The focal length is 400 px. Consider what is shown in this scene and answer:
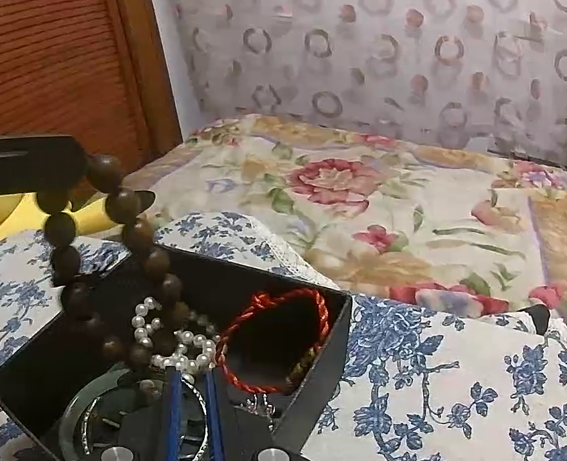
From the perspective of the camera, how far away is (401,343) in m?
0.218

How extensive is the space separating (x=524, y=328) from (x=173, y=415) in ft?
1.721

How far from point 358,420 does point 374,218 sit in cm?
73.6

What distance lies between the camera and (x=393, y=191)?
3.273ft

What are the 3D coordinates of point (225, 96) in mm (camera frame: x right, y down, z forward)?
(-303, -773, 2165)

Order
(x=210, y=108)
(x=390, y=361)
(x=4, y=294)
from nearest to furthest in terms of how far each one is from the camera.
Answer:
(x=390, y=361) → (x=4, y=294) → (x=210, y=108)

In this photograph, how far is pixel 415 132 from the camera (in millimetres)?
1903

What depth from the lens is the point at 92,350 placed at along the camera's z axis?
0.195 meters

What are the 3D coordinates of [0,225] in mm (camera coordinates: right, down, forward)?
(-477, -22, 553)

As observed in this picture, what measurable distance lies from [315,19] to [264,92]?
510mm

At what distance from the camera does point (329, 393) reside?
182mm

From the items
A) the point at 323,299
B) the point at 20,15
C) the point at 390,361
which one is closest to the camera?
the point at 323,299

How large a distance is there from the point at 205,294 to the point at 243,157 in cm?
100.7

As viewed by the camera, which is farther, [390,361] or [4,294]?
[4,294]

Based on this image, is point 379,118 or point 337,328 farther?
point 379,118

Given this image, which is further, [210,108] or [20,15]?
[210,108]

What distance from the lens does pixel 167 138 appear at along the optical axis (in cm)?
157.2

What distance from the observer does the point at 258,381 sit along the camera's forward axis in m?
0.200

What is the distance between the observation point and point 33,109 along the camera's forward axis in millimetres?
850

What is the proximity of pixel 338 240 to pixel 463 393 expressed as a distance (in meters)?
0.621

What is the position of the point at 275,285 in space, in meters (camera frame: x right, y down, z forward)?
(-0.004, 0.026, 0.190)

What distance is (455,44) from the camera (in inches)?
63.07

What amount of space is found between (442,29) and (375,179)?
110.1 centimetres
